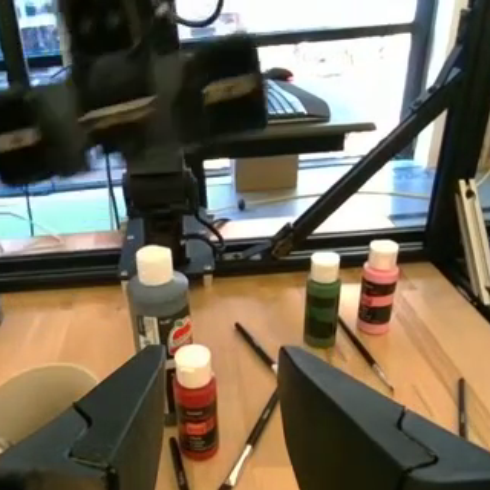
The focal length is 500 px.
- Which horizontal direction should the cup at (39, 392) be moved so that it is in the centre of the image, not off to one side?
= right
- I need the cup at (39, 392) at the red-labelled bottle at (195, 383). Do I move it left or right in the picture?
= right
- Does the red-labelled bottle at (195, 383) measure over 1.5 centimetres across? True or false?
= true
